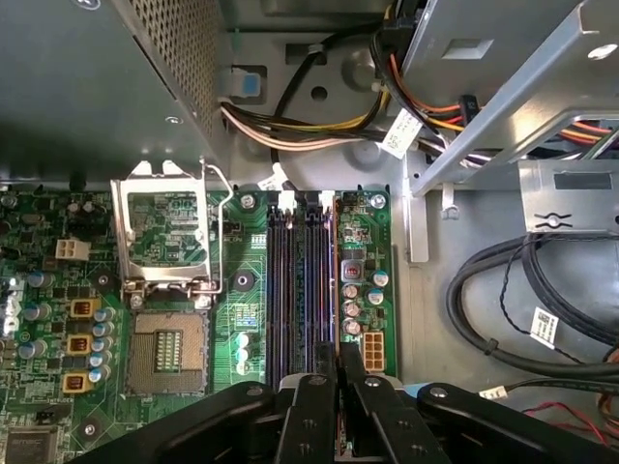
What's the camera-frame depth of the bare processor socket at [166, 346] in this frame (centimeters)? 19.9 centimetres
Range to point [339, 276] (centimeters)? 20.3 centimetres
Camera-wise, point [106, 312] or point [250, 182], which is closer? point [106, 312]
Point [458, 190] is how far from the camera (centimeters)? 22.8 centimetres
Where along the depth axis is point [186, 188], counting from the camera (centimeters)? 19.1 centimetres
